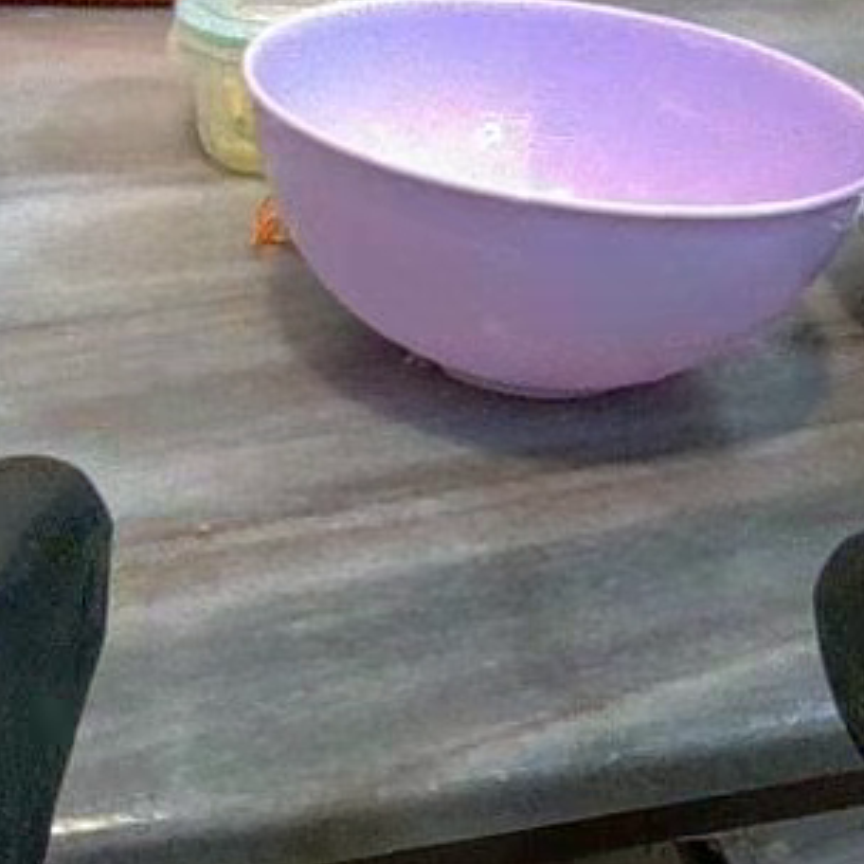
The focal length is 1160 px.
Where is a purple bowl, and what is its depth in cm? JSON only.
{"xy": [572, 223], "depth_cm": 20.4}
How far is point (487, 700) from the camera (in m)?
0.181
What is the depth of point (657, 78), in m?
0.311
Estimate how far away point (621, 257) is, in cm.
20.9
